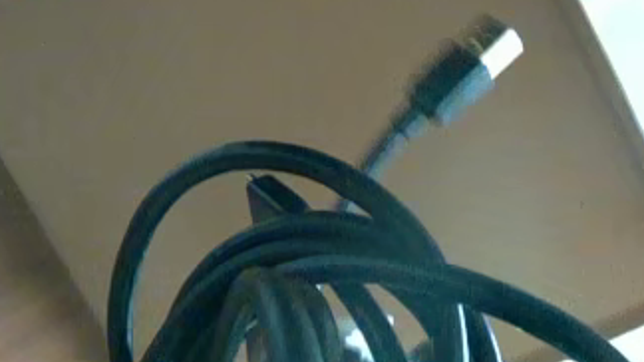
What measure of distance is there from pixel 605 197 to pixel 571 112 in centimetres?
12.3

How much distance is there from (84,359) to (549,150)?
0.682m

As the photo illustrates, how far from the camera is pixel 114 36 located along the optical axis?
92.7cm

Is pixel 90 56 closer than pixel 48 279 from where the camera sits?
No

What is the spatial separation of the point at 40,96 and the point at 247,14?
0.321 meters

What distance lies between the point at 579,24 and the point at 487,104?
149 millimetres

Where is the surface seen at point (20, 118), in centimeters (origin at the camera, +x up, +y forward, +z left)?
(8.9, 94.2, 43.4)

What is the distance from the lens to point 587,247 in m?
0.864

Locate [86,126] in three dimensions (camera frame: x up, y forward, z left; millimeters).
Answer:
(77, 936, 337)

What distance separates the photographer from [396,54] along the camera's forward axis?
879mm

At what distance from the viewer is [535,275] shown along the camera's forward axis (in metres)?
0.874

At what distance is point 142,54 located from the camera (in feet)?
3.030

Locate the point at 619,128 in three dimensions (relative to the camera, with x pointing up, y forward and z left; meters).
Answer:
(0.069, 0.856, -0.392)

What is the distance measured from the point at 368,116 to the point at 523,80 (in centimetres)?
20.9

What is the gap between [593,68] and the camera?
2.817 ft

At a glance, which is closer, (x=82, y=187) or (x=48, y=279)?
(x=48, y=279)

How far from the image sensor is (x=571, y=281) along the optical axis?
86.9 cm

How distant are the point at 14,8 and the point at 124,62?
0.574 feet

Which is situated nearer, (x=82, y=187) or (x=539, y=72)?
(x=539, y=72)

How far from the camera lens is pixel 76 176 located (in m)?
0.940

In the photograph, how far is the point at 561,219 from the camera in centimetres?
86.7
